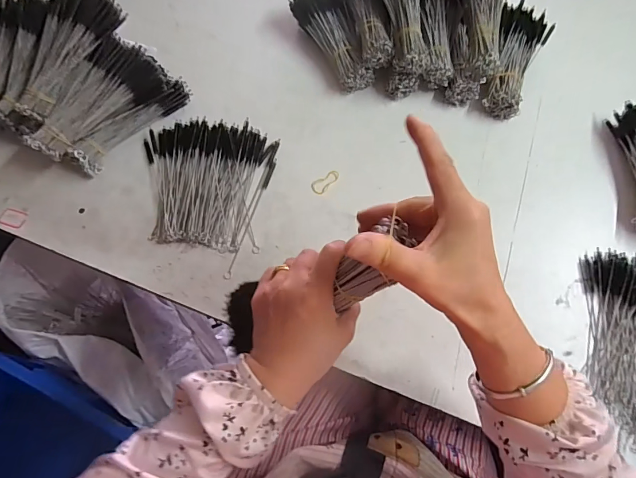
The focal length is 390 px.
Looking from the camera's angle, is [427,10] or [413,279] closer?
[413,279]

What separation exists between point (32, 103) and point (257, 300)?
18.00 inches

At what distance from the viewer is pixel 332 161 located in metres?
0.598

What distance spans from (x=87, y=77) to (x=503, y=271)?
0.640 metres

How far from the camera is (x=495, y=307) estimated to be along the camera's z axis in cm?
25.5

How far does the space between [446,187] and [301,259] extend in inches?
5.37

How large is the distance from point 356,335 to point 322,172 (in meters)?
0.249

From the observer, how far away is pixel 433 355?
1.532 feet

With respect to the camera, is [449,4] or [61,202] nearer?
[61,202]

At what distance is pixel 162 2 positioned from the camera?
78.5 centimetres

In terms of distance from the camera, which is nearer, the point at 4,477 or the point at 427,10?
the point at 427,10

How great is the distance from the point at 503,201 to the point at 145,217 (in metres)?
0.517

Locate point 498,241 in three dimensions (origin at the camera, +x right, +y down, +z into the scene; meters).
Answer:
(0.254, 0.004, 0.540)

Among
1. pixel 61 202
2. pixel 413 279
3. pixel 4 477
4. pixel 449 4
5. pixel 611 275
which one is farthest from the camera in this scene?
pixel 4 477

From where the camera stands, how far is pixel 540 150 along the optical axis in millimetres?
609

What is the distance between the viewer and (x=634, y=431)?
0.421 metres

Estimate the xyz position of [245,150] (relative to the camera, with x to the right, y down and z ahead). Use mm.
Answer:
(-107, -132, 586)

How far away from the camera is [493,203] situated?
566 mm

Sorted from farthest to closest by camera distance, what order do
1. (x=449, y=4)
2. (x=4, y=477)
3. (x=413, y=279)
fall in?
(x=4, y=477) → (x=449, y=4) → (x=413, y=279)

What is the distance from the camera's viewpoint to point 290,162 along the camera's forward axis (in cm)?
59.7

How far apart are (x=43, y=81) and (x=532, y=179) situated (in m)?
0.713

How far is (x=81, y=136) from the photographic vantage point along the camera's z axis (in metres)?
0.564

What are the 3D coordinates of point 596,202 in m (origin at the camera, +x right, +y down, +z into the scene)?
(0.412, -0.054, 0.566)
